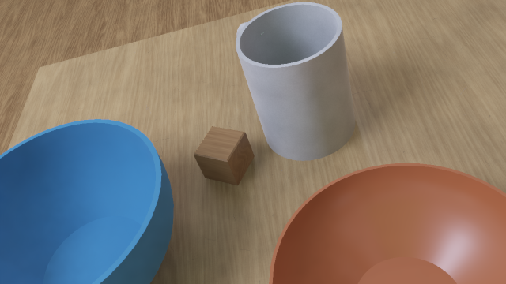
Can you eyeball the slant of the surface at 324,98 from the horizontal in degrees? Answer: 90 degrees
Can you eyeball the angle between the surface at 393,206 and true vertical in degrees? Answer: 47 degrees
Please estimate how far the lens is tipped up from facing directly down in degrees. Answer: 45 degrees
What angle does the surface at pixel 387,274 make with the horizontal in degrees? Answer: 0 degrees
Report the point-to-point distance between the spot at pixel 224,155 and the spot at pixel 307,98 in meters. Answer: 0.08 metres
